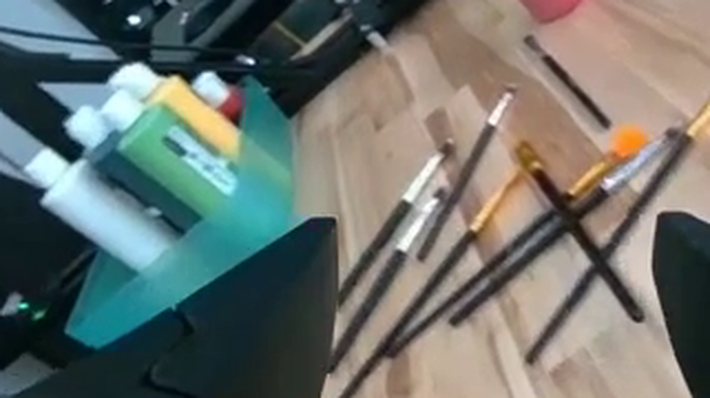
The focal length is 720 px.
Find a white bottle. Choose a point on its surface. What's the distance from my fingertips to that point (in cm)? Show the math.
Where the fingertips would meet: pixel (511, 238), depth ≈ 10.9 cm
White bottle: pixel (80, 197), depth ≈ 58.3 cm
Ahead = object depth - fingertip depth = 58.3 - 10.9 = 47.4 cm
Right of the fingertips ≈ -30.6 cm
Down from the fingertips ≈ 4.8 cm
Total distance = √(ahead² + right² + down²) = √(47.4² + (-30.6)² + 4.8²) = 56.6 cm
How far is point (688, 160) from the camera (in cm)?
33.9
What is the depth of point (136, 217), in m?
0.60
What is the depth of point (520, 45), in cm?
53.6
